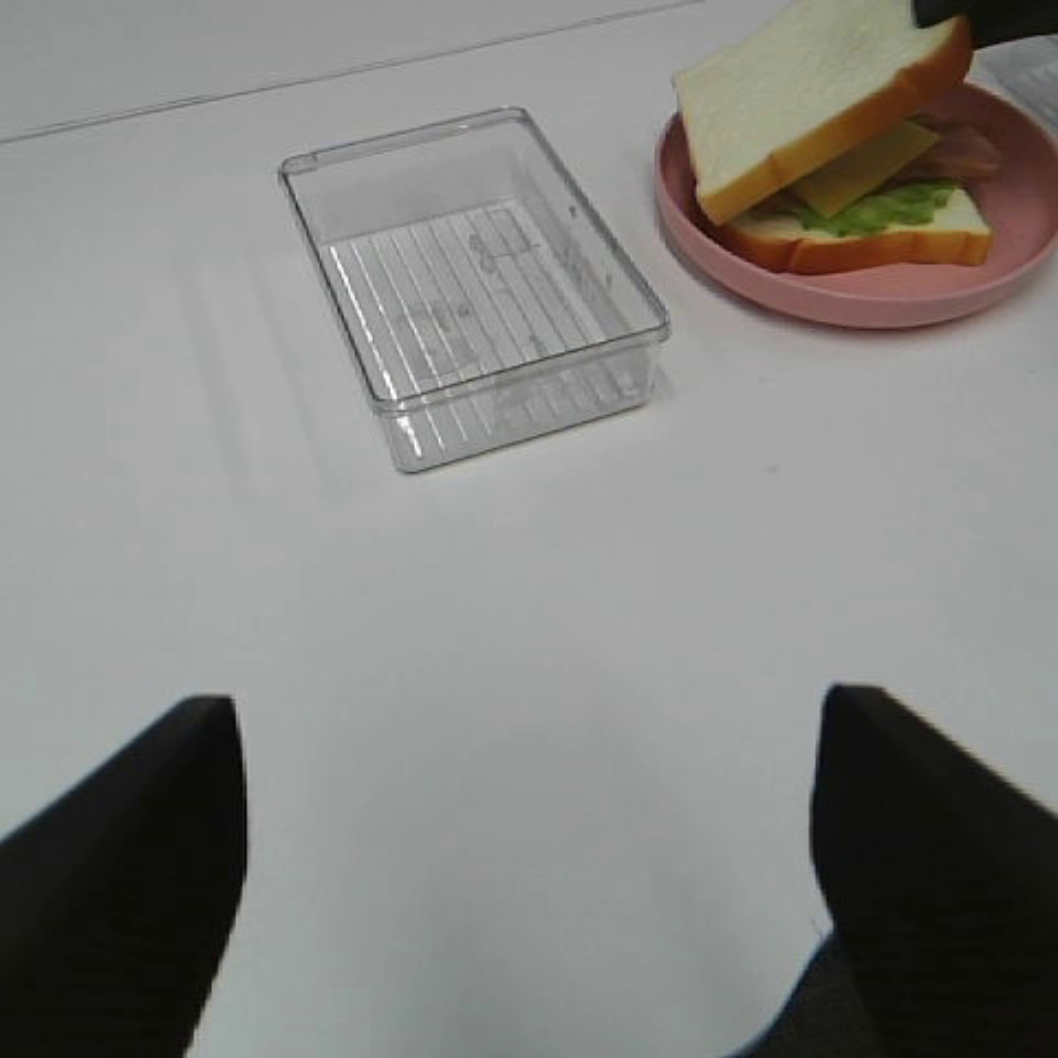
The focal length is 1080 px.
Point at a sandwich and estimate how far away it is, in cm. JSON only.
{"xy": [825, 166], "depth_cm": 55.1}
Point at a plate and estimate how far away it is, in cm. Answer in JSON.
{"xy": [1026, 203], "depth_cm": 56.5}
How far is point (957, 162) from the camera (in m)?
0.559
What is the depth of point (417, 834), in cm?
36.9
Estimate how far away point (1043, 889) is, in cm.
7.8
